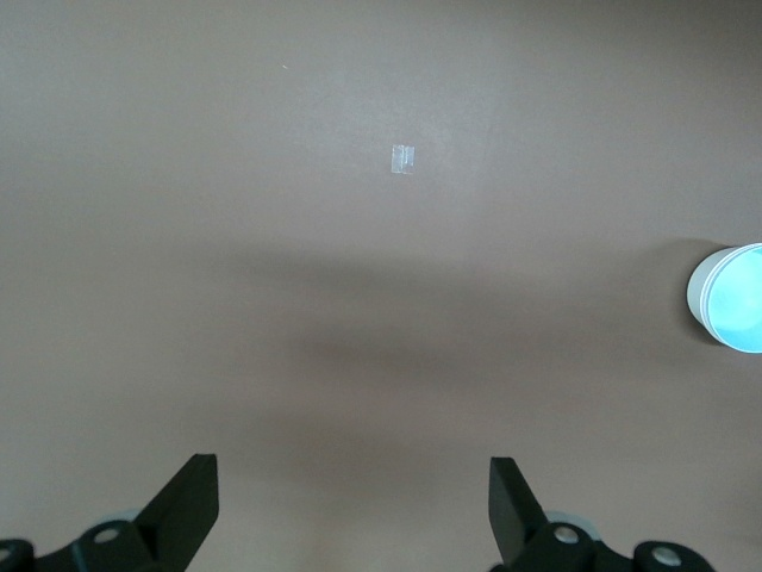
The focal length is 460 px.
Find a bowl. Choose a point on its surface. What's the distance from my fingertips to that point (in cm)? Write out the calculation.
Where the fingertips would meet: at (355, 465), depth ≈ 16.4 cm
Bowl: at (729, 299), depth ≈ 52.0 cm
Forward = object depth − fingertip depth = 52.0 − 16.4 = 35.6 cm
Right of the fingertips ≈ 40.2 cm
Down from the fingertips ≈ -5.3 cm
Straight-line distance = √(forward² + right² + down²) = √(35.6² + 40.2² + (-5.3)²) = 54.0 cm
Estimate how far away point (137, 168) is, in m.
0.516
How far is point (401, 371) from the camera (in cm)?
56.3
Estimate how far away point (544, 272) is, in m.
0.535
